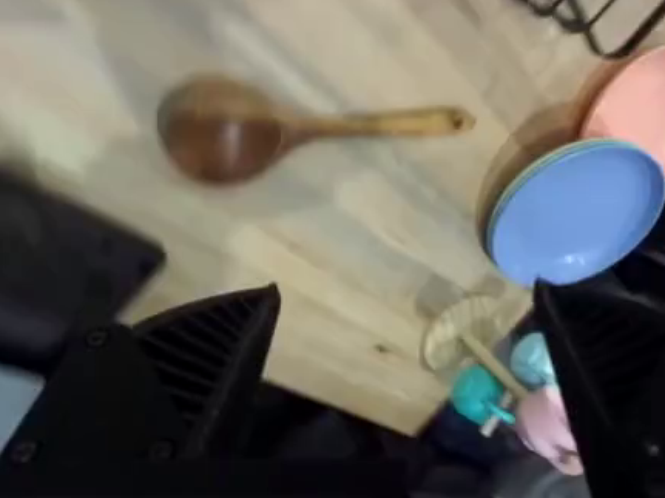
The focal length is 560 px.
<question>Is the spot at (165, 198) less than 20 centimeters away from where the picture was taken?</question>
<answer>No.</answer>
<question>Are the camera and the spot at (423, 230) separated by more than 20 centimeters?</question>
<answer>Yes.</answer>
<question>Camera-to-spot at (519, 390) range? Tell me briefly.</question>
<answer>About 52.3 centimeters.</answer>
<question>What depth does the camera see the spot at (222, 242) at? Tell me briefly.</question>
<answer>Looks like 42.5 centimeters.</answer>
